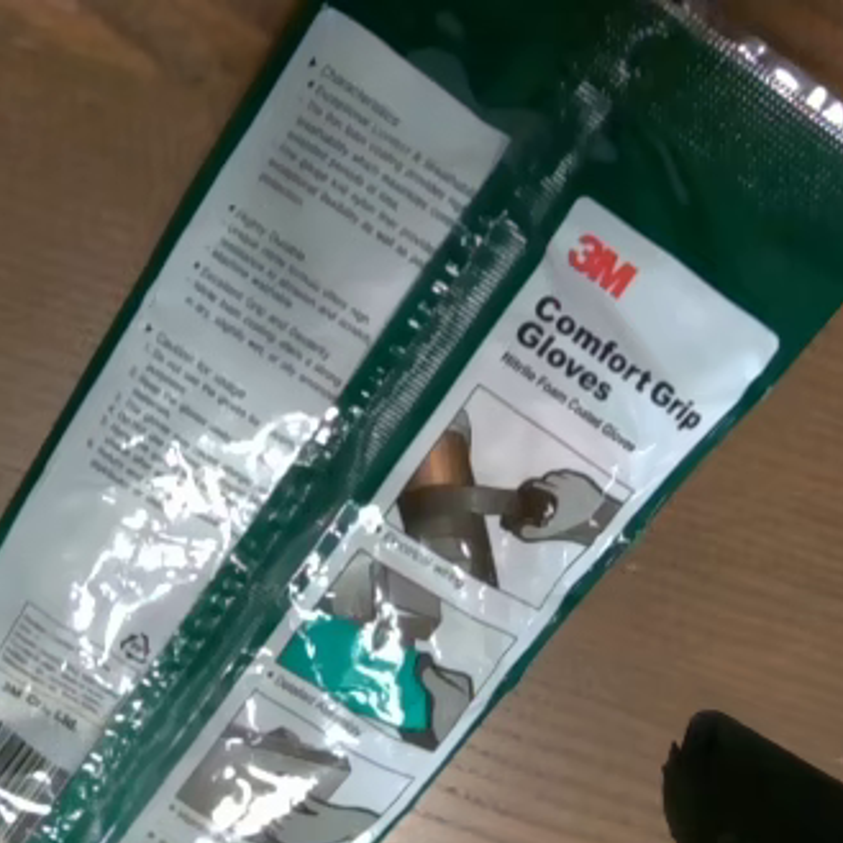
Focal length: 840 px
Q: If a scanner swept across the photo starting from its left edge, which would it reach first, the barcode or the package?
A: the barcode
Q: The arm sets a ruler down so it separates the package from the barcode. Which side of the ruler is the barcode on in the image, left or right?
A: left
